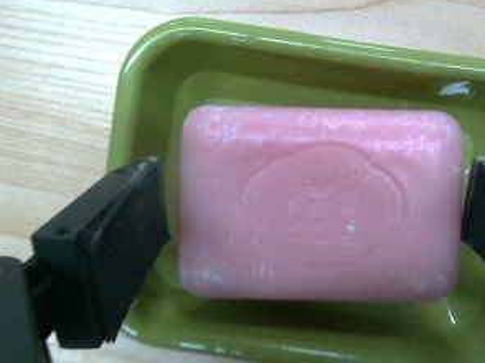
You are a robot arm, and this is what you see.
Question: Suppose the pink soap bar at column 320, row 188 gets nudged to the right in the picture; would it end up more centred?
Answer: no

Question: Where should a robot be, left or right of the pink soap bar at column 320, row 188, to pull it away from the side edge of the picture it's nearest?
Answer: left

